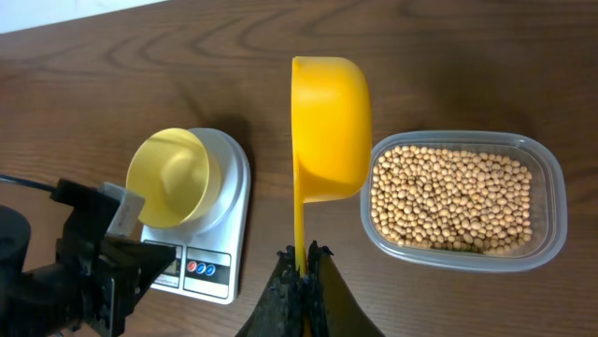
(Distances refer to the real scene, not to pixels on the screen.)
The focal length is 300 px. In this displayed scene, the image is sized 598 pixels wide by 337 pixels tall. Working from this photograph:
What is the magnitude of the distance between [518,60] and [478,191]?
174 mm

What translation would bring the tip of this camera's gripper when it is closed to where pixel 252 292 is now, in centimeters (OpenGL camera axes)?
(-5.4, -12.1, -28.1)

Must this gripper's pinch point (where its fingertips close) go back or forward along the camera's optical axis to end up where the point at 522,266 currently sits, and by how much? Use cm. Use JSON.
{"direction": "forward", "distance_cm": 14.2}

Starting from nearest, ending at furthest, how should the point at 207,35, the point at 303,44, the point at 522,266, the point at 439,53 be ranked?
the point at 522,266
the point at 439,53
the point at 303,44
the point at 207,35

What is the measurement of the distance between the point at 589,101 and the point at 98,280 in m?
0.506

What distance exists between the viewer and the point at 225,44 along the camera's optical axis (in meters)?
0.482

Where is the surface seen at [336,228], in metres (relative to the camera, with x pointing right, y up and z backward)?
(0.049, -0.074, -0.361)

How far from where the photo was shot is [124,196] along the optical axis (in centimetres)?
27.3

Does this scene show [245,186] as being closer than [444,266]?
No

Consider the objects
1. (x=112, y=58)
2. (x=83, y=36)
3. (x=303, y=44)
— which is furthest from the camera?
(x=83, y=36)

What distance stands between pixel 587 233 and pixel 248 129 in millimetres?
393

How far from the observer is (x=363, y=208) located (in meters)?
0.286

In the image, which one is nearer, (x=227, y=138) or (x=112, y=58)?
(x=227, y=138)

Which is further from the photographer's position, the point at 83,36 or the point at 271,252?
the point at 83,36

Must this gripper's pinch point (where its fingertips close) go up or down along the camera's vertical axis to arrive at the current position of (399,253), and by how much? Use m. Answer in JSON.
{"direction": "down", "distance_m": 0.041}

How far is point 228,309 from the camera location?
381 mm

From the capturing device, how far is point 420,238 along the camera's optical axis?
0.895ft

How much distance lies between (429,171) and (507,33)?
8.28 inches

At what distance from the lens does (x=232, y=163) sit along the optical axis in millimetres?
384

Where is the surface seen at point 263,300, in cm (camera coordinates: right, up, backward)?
(-0.8, -3.2, -7.1)

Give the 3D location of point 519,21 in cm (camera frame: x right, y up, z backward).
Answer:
(26.1, 17.1, -35.2)

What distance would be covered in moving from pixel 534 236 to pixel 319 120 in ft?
0.854

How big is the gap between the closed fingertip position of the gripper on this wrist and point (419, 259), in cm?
20.2

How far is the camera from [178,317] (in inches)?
15.73

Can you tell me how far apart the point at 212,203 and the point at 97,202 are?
4.88 inches

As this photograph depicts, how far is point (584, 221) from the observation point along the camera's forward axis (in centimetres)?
29.0

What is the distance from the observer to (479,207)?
0.280 meters
